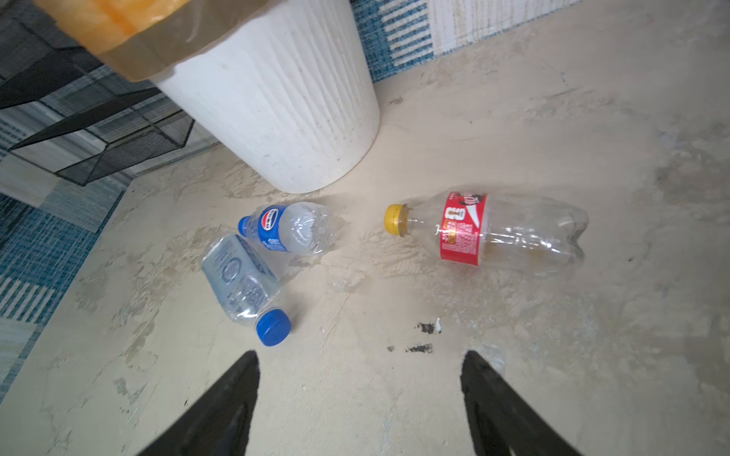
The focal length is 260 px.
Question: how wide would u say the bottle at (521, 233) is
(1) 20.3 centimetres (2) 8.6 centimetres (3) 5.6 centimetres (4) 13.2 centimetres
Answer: 3

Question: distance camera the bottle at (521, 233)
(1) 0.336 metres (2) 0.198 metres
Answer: 2

